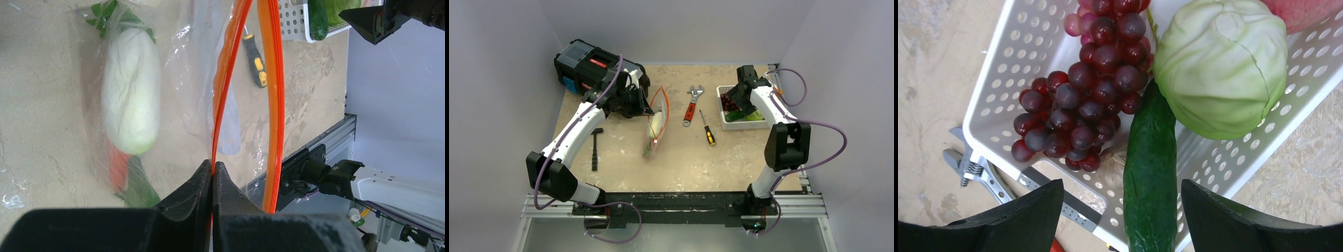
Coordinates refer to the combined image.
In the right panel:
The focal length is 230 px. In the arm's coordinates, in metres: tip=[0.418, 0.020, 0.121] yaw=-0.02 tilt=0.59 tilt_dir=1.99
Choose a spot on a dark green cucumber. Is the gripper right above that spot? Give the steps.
Dark green cucumber: pixel (1150, 173)
Going straight down, the gripper lands at: (1133, 164)
Error right in the image ≈ 0.014 m
Error up in the image ≈ -0.005 m
Image right, in the arm's axes = (cos(yaw), sin(yaw)) = (cos(-0.02), sin(-0.02)) = (1.000, -0.020)
Image up, in the arm's axes = (-sin(yaw), cos(yaw)) = (0.020, 1.000)
Move = error right × image right + error up × image up = 0.014 × (1.000, -0.020) + (-0.005) × (0.020, 1.000) = (0.014, -0.005) m
Goal = tip + move = (0.418, 0.020) + (0.014, -0.005) = (0.432, 0.015) m
Distance to move = √(0.014² + (-0.005)²) = 0.015 m
Lined up (within 0.02 m)? 0.015 < 0.02, so yes
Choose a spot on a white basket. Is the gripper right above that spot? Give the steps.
White basket: pixel (1002, 68)
Going straight down, the gripper lands at: (1133, 164)
Error right in the image ≈ -0.111 m
Error up in the image ≈ 0.076 m
Image right, in the arm's axes = (cos(yaw), sin(yaw)) = (cos(-0.02), sin(-0.02)) = (1.000, -0.020)
Image up, in the arm's axes = (-sin(yaw), cos(yaw)) = (0.020, 1.000)
Move = error right × image right + error up × image up = -0.111 × (1.000, -0.020) + 0.076 × (0.020, 1.000) = (-0.109, 0.078) m
Goal = tip + move = (0.418, 0.020) + (-0.109, 0.078) = (0.309, 0.098) m
Distance to move = √((-0.109)² + 0.078²) = 0.134 m
Lined up (within 0.02 m)? 0.134 ≥ 0.02, so no
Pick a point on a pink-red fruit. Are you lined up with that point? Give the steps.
Pink-red fruit: pixel (1302, 10)
Going straight down, the gripper lands at: (1133, 164)
Error right in the image ≈ 0.108 m
Error up in the image ≈ 0.110 m
Image right, in the arm's axes = (cos(yaw), sin(yaw)) = (cos(-0.02), sin(-0.02)) = (1.000, -0.020)
Image up, in the arm's axes = (-sin(yaw), cos(yaw)) = (0.020, 1.000)
Move = error right × image right + error up × image up = 0.108 × (1.000, -0.020) + 0.110 × (0.020, 1.000) = (0.110, 0.108) m
Goal = tip + move = (0.418, 0.020) + (0.110, 0.108) = (0.528, 0.128) m
Distance to move = √(0.110² + 0.108²) = 0.154 m
Lined up (within 0.02 m)? 0.154 ≥ 0.02, so no
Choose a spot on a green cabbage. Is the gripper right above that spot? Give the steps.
Green cabbage: pixel (1223, 68)
Going straight down, the gripper lands at: (1133, 164)
Error right in the image ≈ 0.058 m
Error up in the image ≈ 0.072 m
Image right, in the arm's axes = (cos(yaw), sin(yaw)) = (cos(-0.02), sin(-0.02)) = (1.000, -0.020)
Image up, in the arm's axes = (-sin(yaw), cos(yaw)) = (0.020, 1.000)
Move = error right × image right + error up × image up = 0.058 × (1.000, -0.020) + 0.072 × (0.020, 1.000) = (0.059, 0.071) m
Goal = tip + move = (0.418, 0.020) + (0.059, 0.071) = (0.477, 0.091) m
Distance to move = √(0.059² + 0.071²) = 0.092 m
Lined up (within 0.02 m)? 0.092 ≥ 0.02, so no
